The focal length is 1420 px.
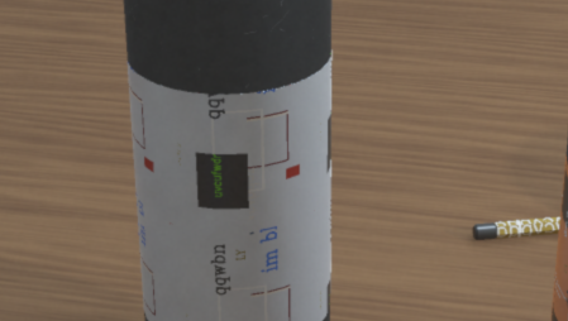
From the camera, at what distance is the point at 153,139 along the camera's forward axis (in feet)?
1.69

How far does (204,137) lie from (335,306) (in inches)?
6.65

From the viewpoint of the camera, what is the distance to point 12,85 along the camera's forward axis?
86.2 centimetres

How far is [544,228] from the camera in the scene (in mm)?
694

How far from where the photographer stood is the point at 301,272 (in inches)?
21.25

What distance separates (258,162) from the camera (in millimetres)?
508

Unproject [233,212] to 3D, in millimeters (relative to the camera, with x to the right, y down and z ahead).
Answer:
(-18, 19, 515)

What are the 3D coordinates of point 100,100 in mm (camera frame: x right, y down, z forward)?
(-109, -36, 841)

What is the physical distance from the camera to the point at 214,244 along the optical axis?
52.2 cm

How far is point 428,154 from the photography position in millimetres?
775

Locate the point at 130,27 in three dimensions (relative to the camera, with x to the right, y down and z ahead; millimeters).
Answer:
(-55, -48, 505)

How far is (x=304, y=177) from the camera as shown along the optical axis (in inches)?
20.55

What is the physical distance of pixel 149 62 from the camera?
500 millimetres
